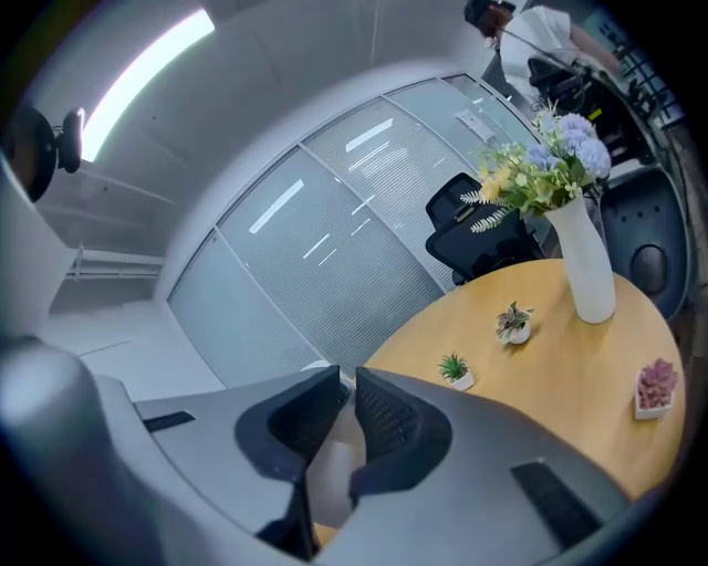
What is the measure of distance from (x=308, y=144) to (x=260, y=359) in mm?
1988

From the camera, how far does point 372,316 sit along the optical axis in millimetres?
1246

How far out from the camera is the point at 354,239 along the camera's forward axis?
124.1 centimetres

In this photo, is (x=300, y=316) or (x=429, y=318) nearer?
(x=429, y=318)

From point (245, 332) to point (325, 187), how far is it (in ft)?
4.607

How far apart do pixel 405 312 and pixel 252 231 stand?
141.9cm

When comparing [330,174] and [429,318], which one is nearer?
[429,318]

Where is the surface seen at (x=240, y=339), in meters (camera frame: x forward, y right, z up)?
(1.282, -0.985, -0.495)

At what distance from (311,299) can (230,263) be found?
2.655 ft

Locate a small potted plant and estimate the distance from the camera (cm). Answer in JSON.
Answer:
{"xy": [454, 369], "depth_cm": 30.5}

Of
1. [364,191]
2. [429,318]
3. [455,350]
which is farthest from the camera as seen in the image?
[364,191]

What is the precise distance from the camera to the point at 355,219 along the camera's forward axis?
1.238m

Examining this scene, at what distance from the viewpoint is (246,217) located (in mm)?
1268

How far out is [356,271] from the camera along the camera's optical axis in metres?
1.244

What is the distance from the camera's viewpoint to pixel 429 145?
1.213 meters

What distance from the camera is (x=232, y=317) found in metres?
1.281

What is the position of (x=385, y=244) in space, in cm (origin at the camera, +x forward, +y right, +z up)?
(123.4, 25.6, 29.9)

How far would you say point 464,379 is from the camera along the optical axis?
0.939ft
